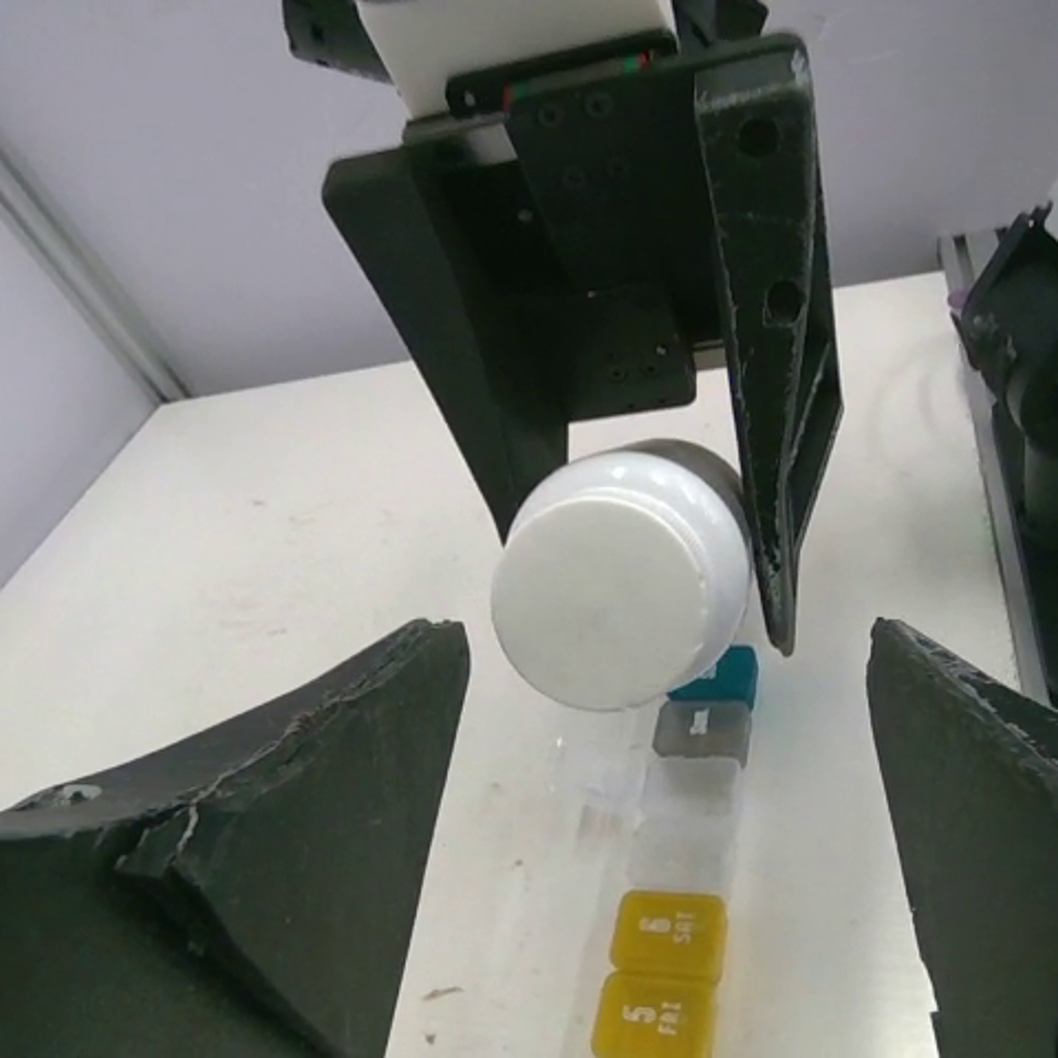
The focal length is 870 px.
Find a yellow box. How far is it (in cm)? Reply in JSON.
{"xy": [651, 1015], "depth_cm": 29.1}
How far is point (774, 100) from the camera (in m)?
0.155
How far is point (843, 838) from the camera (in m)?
0.341
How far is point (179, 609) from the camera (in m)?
0.565
